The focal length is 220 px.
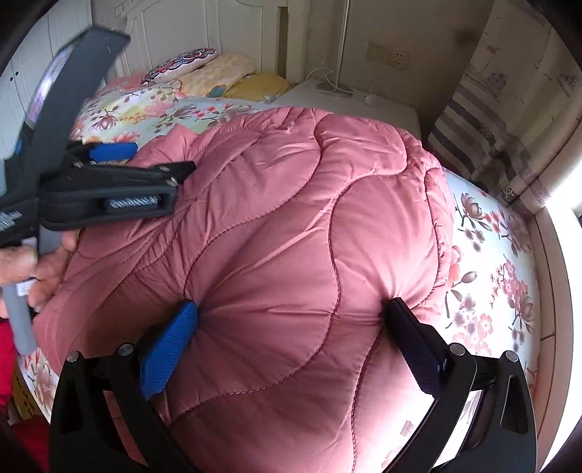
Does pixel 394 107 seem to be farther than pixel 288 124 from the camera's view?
Yes

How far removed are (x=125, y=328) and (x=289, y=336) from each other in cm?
9.0

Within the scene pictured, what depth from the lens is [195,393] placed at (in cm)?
7.4

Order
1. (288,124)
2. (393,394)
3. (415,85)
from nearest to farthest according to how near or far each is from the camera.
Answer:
(393,394) < (288,124) < (415,85)

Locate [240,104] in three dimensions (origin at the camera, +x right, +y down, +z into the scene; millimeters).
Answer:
(-98, -248, 348)

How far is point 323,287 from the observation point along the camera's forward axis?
0.10 meters

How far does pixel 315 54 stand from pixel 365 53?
0.21 meters

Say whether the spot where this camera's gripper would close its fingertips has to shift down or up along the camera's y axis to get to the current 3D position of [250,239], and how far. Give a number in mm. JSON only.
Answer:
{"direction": "up", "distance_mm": 36}

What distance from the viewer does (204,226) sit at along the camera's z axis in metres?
0.11

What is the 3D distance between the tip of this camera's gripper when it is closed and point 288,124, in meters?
0.12

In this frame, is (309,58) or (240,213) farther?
(309,58)

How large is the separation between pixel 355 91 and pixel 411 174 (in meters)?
0.87

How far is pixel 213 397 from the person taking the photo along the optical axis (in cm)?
7.3

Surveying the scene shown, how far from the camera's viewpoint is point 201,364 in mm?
82

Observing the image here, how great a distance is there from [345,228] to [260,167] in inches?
2.30

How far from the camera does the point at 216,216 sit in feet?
0.37

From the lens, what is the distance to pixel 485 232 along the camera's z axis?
22.9cm

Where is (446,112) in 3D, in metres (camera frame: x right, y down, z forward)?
(0.489, -0.402, 0.501)

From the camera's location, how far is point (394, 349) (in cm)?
8.8

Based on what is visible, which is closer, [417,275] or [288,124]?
[417,275]

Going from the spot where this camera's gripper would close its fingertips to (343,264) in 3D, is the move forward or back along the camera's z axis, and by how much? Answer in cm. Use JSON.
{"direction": "back", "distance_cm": 3.0}

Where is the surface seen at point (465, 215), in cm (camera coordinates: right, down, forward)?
(23.7, -3.2, 24.0)

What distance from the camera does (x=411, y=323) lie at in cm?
8.0

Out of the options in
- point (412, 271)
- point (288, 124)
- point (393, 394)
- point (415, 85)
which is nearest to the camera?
point (393, 394)

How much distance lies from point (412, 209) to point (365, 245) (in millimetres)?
44

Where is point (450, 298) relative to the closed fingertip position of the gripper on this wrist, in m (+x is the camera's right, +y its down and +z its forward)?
(0.161, 0.024, 0.053)

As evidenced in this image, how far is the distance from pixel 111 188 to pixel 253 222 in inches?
3.10
